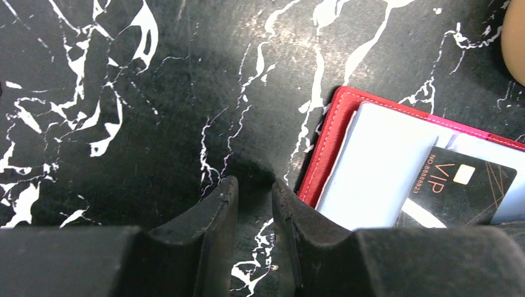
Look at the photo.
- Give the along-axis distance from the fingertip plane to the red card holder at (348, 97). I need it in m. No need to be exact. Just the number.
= 0.03
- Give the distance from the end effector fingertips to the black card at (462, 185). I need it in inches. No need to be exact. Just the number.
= 5
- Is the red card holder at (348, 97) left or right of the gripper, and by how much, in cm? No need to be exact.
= 5 to the right
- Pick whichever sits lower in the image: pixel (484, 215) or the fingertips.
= pixel (484, 215)
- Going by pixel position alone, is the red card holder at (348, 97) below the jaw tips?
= no
